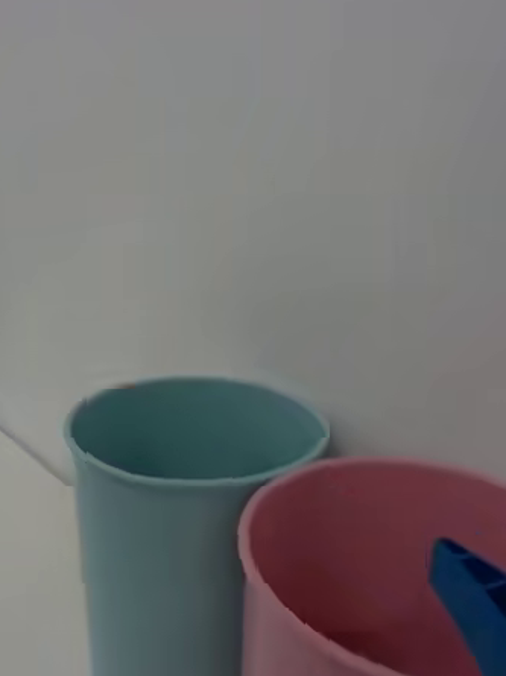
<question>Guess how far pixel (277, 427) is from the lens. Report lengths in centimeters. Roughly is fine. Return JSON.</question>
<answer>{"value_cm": 42}</answer>
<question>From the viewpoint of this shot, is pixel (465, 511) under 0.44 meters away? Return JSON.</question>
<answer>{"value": true}</answer>
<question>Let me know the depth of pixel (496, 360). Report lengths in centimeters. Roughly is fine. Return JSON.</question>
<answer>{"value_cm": 32}</answer>
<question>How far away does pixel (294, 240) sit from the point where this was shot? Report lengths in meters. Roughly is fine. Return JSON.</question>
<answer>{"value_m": 0.40}</answer>
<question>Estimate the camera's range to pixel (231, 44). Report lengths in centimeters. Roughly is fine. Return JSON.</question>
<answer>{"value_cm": 41}</answer>
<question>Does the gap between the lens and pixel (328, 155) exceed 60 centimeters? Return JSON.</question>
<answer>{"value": false}</answer>
